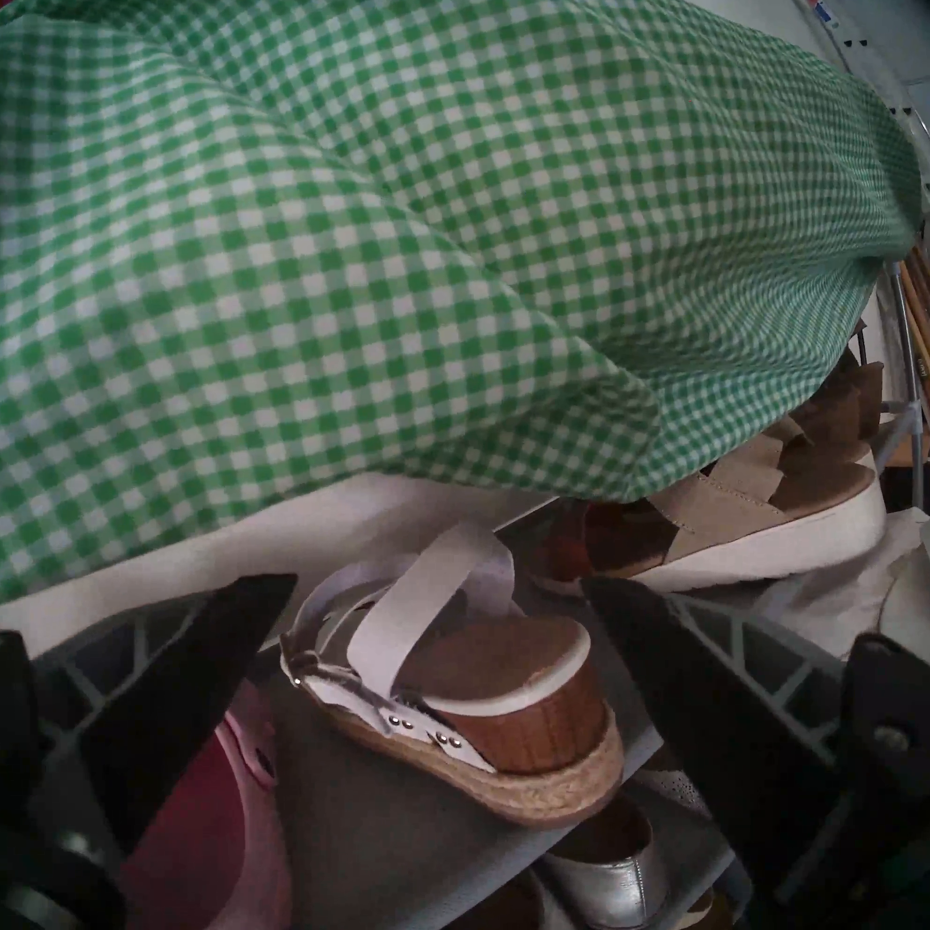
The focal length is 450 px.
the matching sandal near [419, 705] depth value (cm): 16.7
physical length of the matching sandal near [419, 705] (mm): 141
